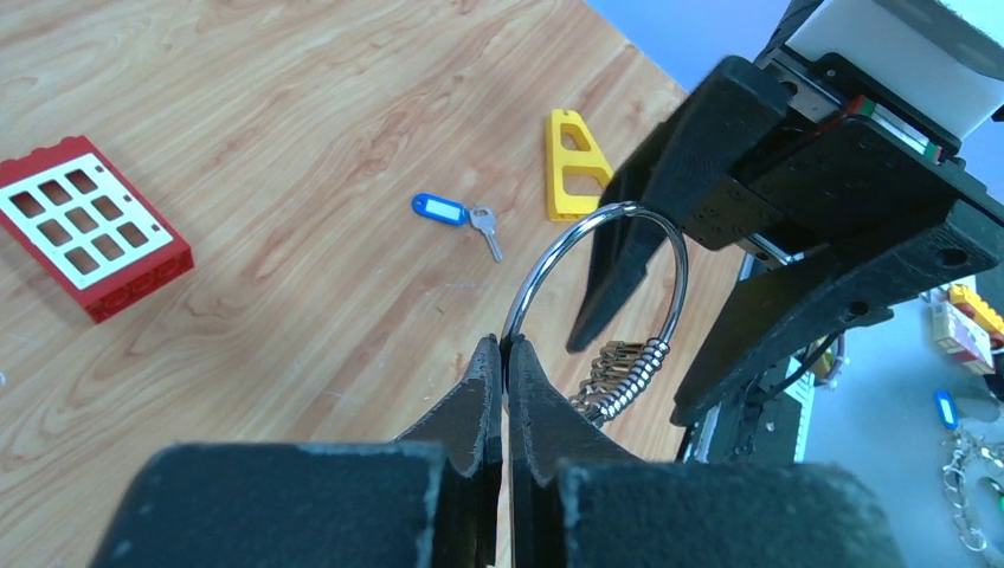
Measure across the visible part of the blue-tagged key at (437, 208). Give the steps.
Real size ≈ 4.9 cm
Endpoints: (412, 200), (467, 218)
Size in the image = sqrt((467 - 412)^2 + (218 - 200)^2) = 58 px
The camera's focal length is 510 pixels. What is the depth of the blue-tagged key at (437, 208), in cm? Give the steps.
Distance = focal length * real size / size in the image = 510 * 4.9 / 58 = 43.1 cm
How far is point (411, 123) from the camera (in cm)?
46.3
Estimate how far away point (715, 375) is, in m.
0.205
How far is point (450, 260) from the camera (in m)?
0.427
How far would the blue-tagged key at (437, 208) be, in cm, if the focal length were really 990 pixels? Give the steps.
Distance = focal length * real size / size in the image = 990 * 4.9 / 58 = 83.6 cm
